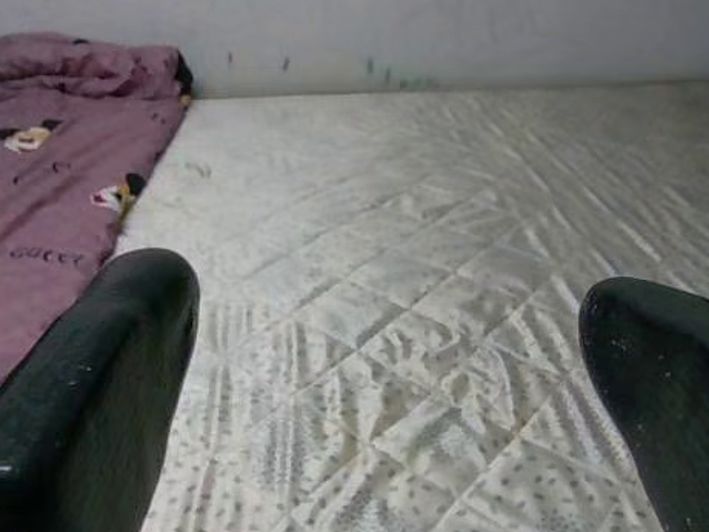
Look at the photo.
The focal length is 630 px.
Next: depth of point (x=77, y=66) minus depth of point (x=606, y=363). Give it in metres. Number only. 1.093
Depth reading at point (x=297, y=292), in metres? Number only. 0.730
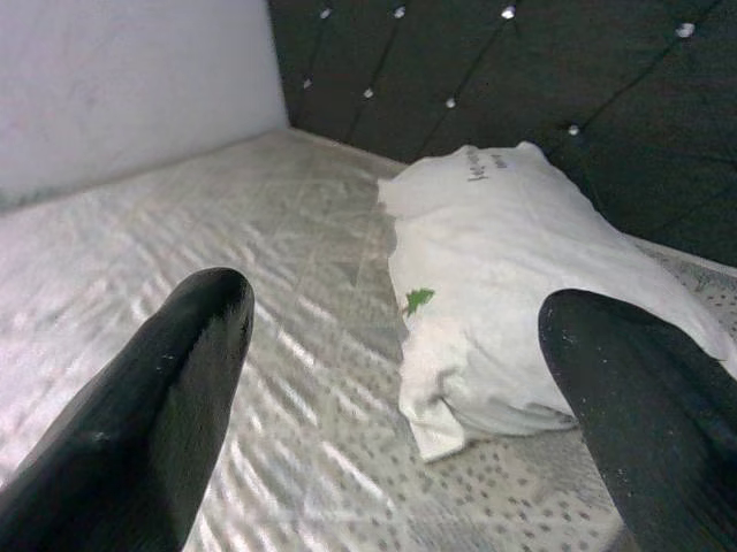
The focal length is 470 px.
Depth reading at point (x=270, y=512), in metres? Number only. 0.456
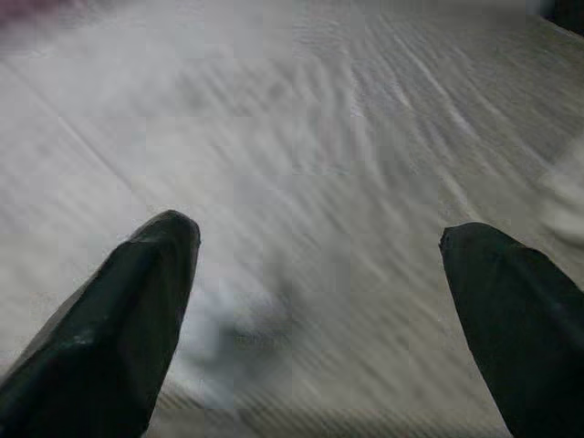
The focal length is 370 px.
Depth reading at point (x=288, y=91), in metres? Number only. 0.516
